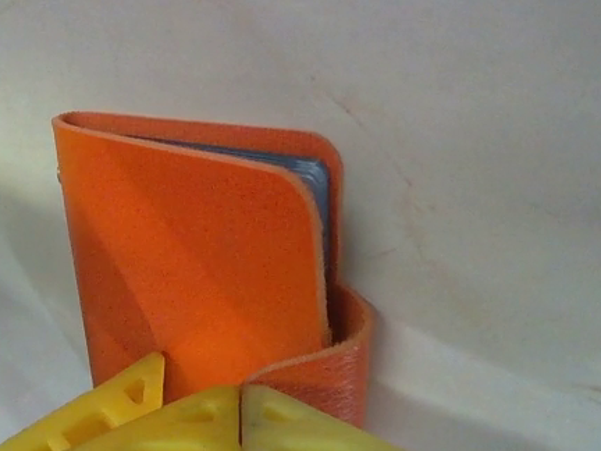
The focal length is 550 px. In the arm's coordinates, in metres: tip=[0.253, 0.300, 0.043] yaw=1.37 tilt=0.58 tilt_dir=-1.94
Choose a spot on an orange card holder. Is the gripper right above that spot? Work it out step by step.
Orange card holder: at (205, 251)
Where the gripper would land: (285, 364)
Gap right in the image ≈ -0.018 m
Gap up in the image ≈ 0.020 m
Image right, in the arm's axes = (cos(yaw), sin(yaw)) = (cos(1.37), sin(1.37)) = (0.199, 0.980)
Image up, in the arm's axes = (-sin(yaw), cos(yaw)) = (-0.980, 0.199)
Move = gap right × image right + gap up × image up = -0.018 × (0.199, 0.980) + 0.020 × (-0.980, 0.199) = (-0.023, -0.014) m
New position = tip + move = (0.253, 0.300) + (-0.023, -0.014) = (0.230, 0.286) m
Distance to move = √((-0.023)² + (-0.014)²) = 0.027 m
Lined up (within 0.02 m)? 0.027 ≥ 0.02, so no
